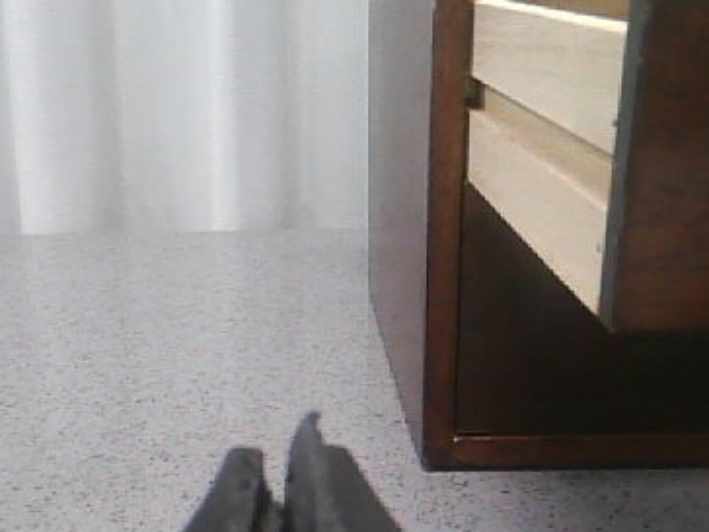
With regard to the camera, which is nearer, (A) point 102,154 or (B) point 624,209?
(B) point 624,209

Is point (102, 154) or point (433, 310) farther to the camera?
point (102, 154)

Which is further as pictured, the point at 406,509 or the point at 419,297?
the point at 419,297

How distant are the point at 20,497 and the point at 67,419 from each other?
0.233 ft

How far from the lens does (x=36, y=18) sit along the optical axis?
0.731 metres

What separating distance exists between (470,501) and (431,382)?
4.7 cm

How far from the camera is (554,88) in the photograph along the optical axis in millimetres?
243

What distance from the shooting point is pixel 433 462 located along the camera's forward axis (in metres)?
0.374

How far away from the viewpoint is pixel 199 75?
0.754 meters

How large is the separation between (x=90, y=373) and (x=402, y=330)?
0.532 feet

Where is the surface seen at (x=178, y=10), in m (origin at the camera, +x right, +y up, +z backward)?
(-0.136, 0.197, -0.738)

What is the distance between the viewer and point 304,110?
2.527 ft

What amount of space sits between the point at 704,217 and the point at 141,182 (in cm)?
63.1

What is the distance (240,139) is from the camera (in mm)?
772

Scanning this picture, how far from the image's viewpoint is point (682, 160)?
0.635 feet

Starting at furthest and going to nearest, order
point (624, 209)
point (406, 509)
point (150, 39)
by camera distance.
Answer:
1. point (150, 39)
2. point (406, 509)
3. point (624, 209)

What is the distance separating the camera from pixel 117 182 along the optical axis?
77.5 cm

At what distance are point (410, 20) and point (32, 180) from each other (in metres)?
0.475

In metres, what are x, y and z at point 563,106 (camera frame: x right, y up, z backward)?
(0.050, 0.038, -0.235)

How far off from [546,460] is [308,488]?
28.7 cm

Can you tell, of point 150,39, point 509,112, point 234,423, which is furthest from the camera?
point 150,39

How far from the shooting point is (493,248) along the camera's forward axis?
354 mm

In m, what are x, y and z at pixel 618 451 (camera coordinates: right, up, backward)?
(0.102, -0.072, -0.376)
